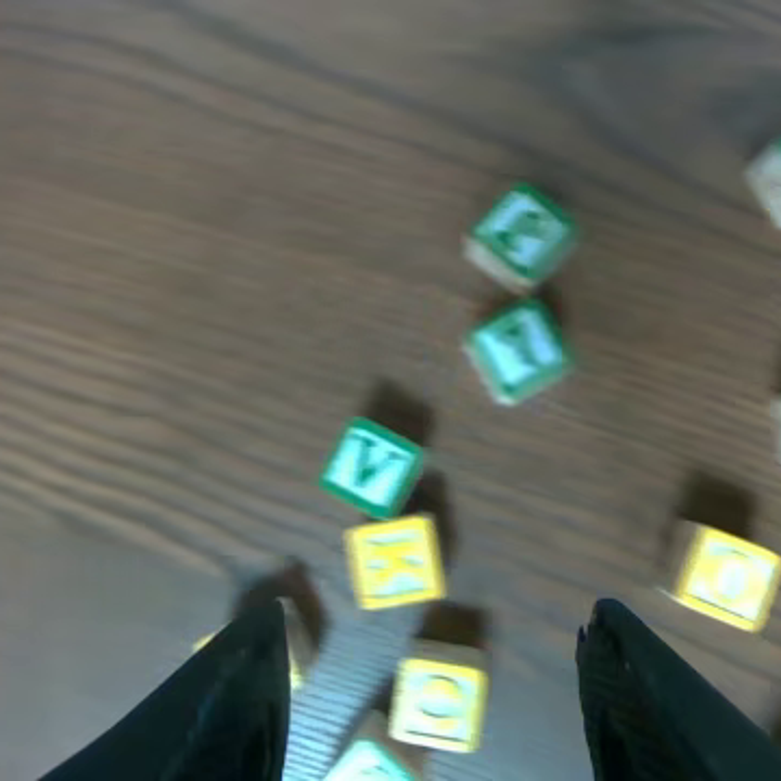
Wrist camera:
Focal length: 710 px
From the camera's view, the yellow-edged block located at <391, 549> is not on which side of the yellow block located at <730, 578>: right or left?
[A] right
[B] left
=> [A]
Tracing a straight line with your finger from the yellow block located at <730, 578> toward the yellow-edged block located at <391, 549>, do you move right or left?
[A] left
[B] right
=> [A]
